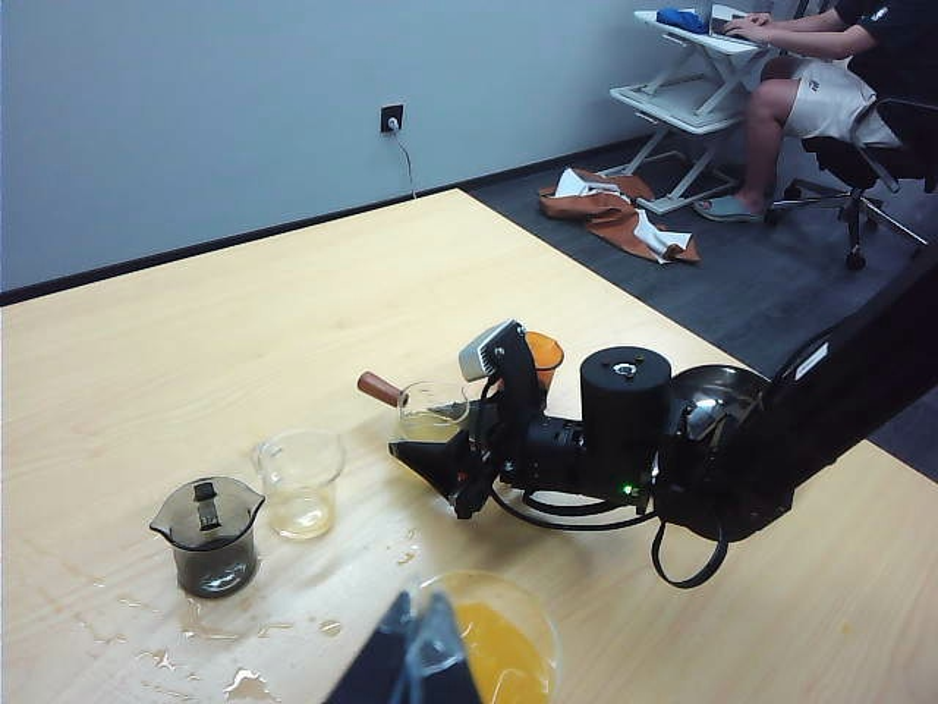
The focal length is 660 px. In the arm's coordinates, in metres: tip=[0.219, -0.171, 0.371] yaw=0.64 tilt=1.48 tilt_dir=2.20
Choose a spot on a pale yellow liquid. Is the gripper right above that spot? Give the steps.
Pale yellow liquid: at (301, 512)
Going straight down, the gripper lands: below the image
Gap right in the image: about -0.107 m
Gap up in the image: about 0.299 m
Image right, in the arm's axes = (cos(yaw), sin(yaw)) = (cos(0.64), sin(0.64)) = (0.802, 0.597)
Image up, in the arm's axes = (-sin(yaw), cos(yaw)) = (-0.597, 0.802)
Move = gap right * image right + gap up * image up = -0.107 * (0.802, 0.597) + 0.299 * (-0.597, 0.802) = (-0.264, 0.176) m
Target = tip + move = (0.219, -0.171) + (-0.264, 0.176) = (-0.045, 0.005) m
Distance to move = sqrt((-0.264)^2 + 0.176^2) = 0.317 m
Lined up (within 0.02 m)? 0.317 >= 0.02, so no
